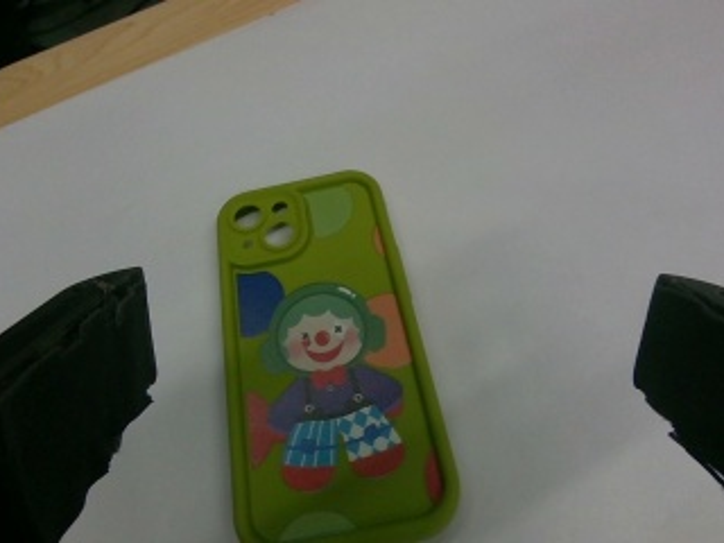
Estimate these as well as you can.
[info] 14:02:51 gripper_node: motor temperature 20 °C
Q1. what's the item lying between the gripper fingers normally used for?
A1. it's normally used to protect a phone from bumps and scratches.

Q2. what depth is pixel column 39, row 302 at
I need it in centimeters. Tell me briefly.
A2. It's roughly 22.0 cm from the lens.

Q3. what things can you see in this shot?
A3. there's a green phone case with a clown on it, a white surface, a strip of light wood and two dark gripper fingers.

Q4. ok so pixel column 494, row 326 and pixel column 526, row 496, which one is further away from the camera in this shot
Tell me briefly.
A4. I'd go with pixel column 494, row 326.

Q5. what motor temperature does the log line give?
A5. the log gives a motor temperature of 20 °c.

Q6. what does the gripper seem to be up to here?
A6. probably reaching to pick something up

Q7. depth check: the green phone case at column 331, row 360 beyond pixel column 478, row 32?
A7. no

